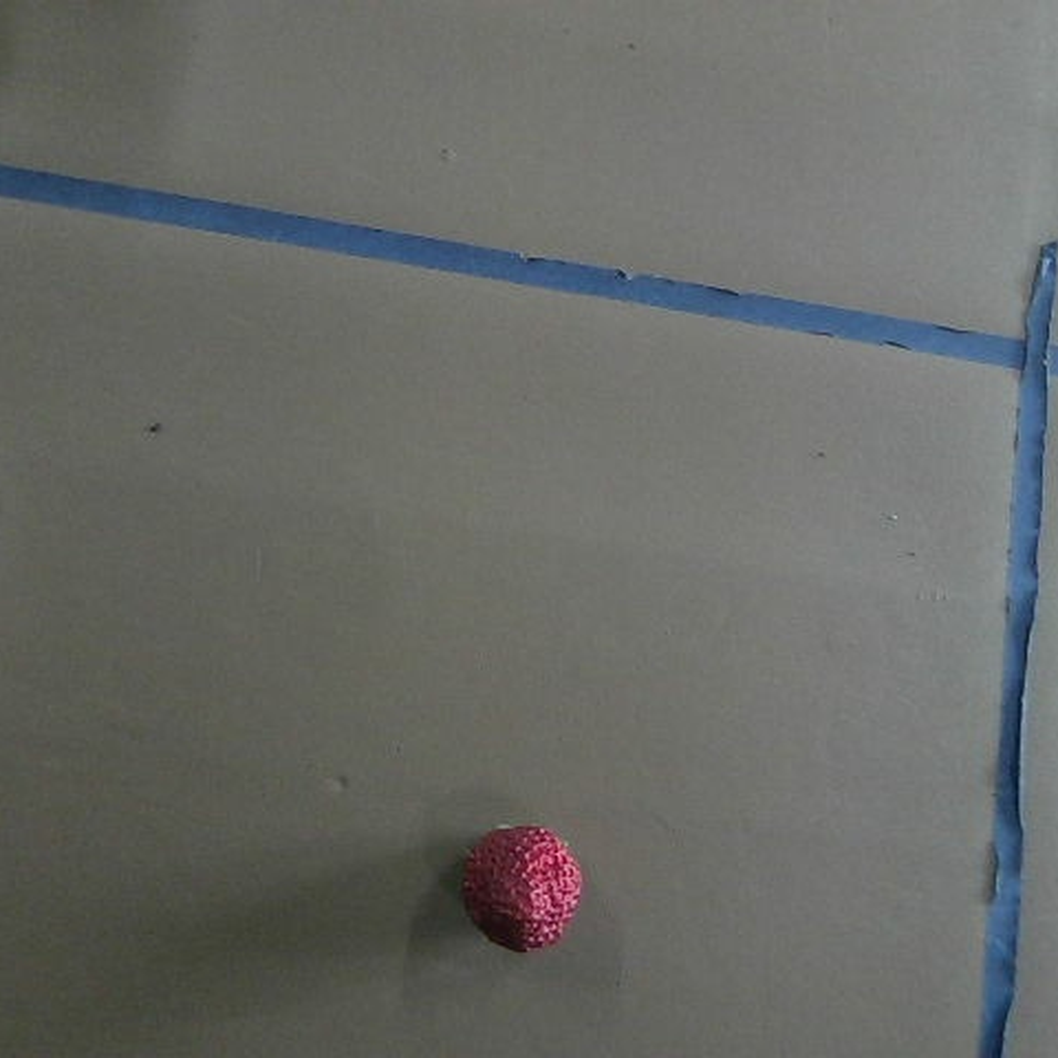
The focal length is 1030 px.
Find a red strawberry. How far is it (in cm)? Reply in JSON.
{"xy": [523, 880], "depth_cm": 26.0}
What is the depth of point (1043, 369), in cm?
32.7
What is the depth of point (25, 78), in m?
0.308
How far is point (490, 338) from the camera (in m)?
0.310
